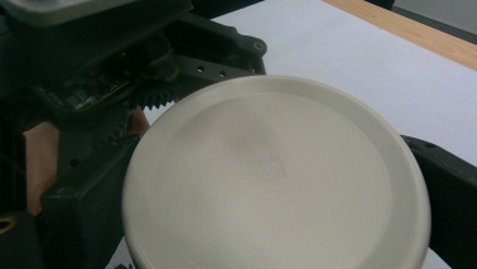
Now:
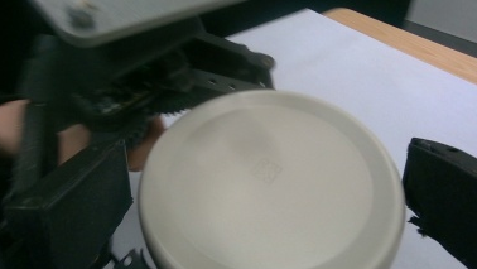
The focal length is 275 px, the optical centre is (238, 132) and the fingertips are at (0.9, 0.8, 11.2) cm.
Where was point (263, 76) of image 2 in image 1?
[254, 62]
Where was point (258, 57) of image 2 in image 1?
[248, 41]
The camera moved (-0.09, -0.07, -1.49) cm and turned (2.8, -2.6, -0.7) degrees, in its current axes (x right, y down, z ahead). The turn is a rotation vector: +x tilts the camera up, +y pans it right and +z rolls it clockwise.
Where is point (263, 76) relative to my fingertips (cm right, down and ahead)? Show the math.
In image 1: (254, 62)
Lens distortion: small
Without the rotation = (254, 62) rotated by (-2.8, 2.6, 0.7) degrees = (267, 76)
Disparity in x = 267 - 263 = 4 px, too small to triangulate
Estimated depth ≈ 14.4 cm
Right of the camera = (x - centre x) × depth / focal length = (263 - 238) × 14.4 / 275 = 1.3 cm
Down from the camera = (y - centre y) × depth / focal length = (76 - 132) × 14.4 / 275 = -2.9 cm
From the fingertips = (right, down, depth) - fingertips = (1.3, -2.9, 14.4) - (0.9, 0.8, 11.2) = (0.4, -3.7, 3.2) cm
Between the fingers? no
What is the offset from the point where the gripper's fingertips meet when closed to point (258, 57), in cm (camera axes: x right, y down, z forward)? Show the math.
In image 1: (248, 41)
Lens distortion: small
Without the rotation = (248, 41) rotated by (-2.8, 2.6, 0.7) degrees = (261, 56)
Disparity in x = 261 - 258 = 3 px, too small to triangulate
Estimated depth ≈ 14.5 cm
Right of the camera = (x - centre x) × depth / focal length = (258 - 238) × 14.5 / 275 = 1.1 cm
Down from the camera = (y - centre y) × depth / focal length = (57 - 132) × 14.5 / 275 = -4.0 cm
From the fingertips = (right, down, depth) - fingertips = (1.1, -4.0, 14.5) - (0.9, 0.8, 11.2) = (0.2, -4.8, 3.3) cm
Between the fingers? no
